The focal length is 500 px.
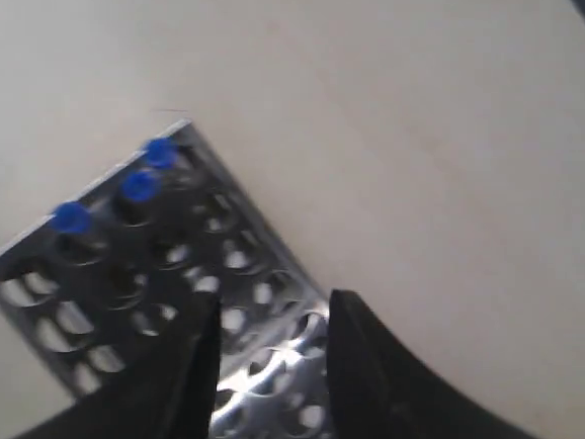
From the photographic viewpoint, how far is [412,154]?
1.150ft

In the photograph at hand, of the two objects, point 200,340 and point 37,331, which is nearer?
point 200,340

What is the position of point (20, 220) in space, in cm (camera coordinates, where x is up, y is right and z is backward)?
(0.0, -15.8, -29.0)

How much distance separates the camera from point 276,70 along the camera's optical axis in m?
0.330

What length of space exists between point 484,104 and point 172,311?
0.875 ft

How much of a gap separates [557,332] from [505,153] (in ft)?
0.439

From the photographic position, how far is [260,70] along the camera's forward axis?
327 mm

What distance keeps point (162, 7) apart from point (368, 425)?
301mm

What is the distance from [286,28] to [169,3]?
0.257 feet

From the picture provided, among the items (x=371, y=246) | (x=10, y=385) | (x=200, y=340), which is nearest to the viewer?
(x=200, y=340)

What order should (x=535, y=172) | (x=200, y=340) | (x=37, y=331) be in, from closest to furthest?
(x=200, y=340)
(x=37, y=331)
(x=535, y=172)

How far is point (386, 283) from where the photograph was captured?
0.344 metres

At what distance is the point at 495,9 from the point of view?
36.8 cm

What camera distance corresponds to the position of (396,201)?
34.7cm

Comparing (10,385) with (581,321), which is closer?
(10,385)

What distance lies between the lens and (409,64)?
35.2 cm

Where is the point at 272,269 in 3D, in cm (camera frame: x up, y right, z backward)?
(-2.4, -0.9, -23.6)

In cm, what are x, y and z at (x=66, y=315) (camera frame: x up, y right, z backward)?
(-4.2, -9.9, -21.9)

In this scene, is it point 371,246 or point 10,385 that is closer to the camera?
point 10,385

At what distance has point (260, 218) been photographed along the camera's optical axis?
0.775 ft

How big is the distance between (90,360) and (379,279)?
0.629 ft

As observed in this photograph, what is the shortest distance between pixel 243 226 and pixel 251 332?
0.163 feet

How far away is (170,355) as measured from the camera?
86 millimetres
